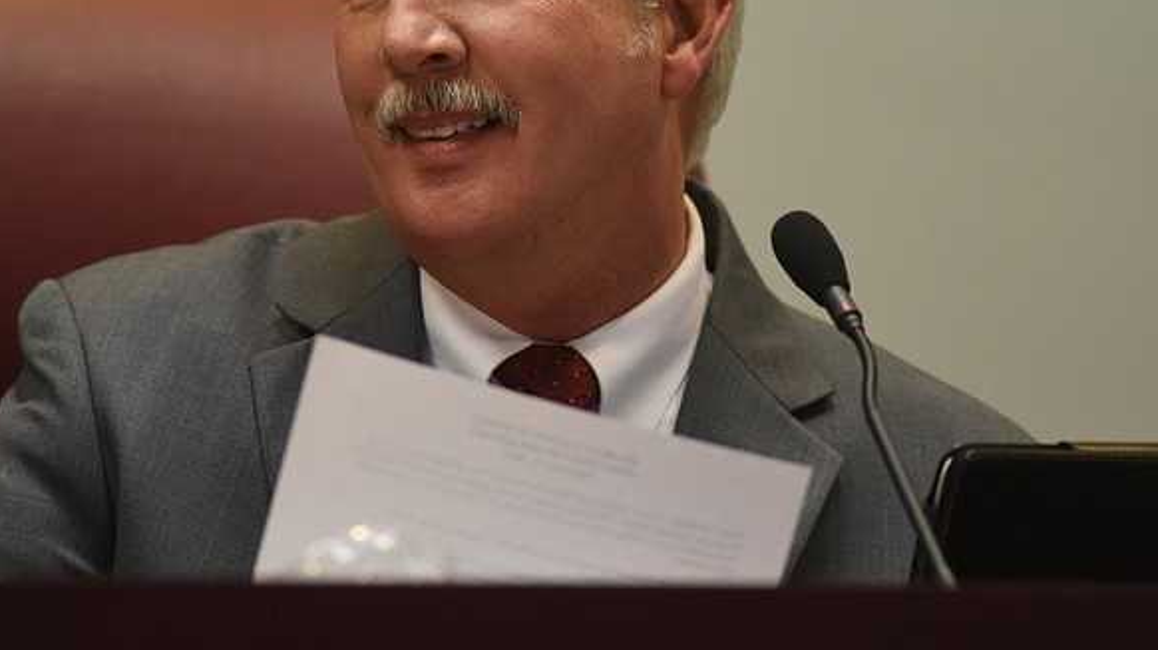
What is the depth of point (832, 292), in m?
3.21
